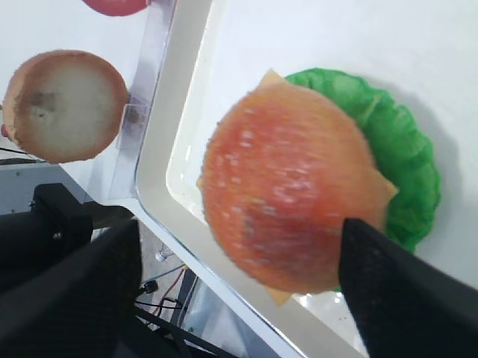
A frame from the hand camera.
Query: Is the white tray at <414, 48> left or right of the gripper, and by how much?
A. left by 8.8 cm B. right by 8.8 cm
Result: B
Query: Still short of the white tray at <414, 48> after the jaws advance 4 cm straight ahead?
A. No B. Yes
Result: B
